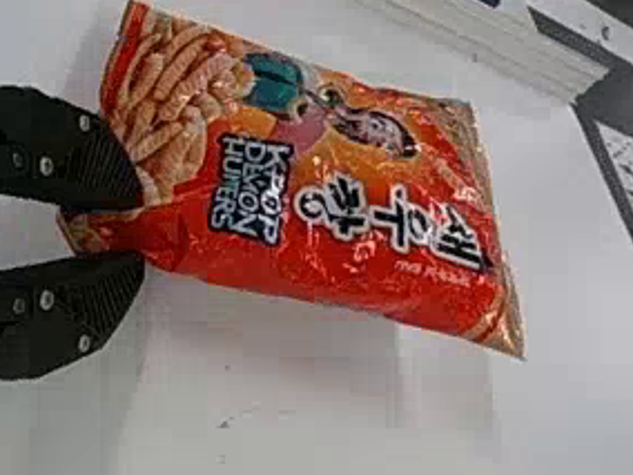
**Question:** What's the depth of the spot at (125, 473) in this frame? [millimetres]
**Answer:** ~176 mm

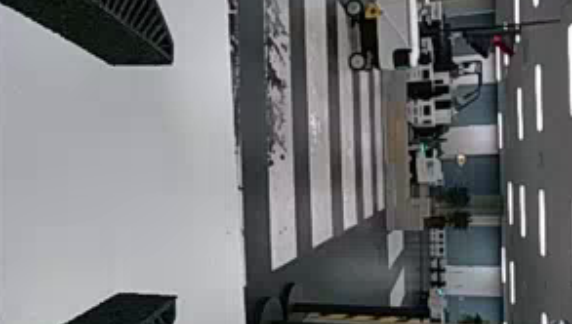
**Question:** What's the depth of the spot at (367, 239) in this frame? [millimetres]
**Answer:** ~5071 mm

